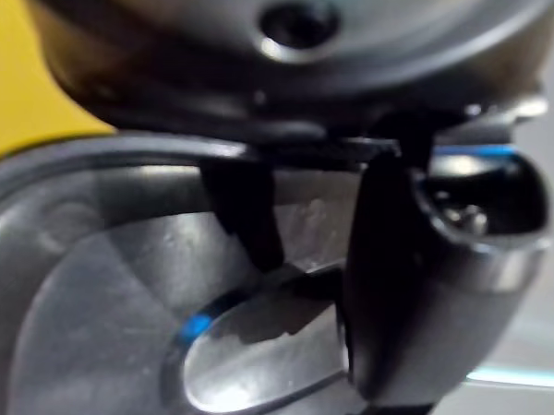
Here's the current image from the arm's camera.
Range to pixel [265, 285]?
7.5 cm, roughly.

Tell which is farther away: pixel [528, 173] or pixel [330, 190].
Pixel [330, 190], it's more distant.

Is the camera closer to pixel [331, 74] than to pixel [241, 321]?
yes

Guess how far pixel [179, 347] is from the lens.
7.3 cm, roughly.

